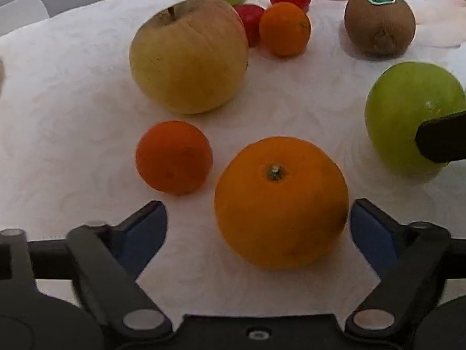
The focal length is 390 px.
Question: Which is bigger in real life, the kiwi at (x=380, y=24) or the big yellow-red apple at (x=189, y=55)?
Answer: big yellow-red apple

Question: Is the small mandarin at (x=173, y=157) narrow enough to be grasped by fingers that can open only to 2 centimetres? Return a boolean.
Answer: False

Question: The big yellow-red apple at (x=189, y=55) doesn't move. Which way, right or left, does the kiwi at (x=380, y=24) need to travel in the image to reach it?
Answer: left

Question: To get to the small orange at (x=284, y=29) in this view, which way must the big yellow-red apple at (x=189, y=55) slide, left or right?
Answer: right

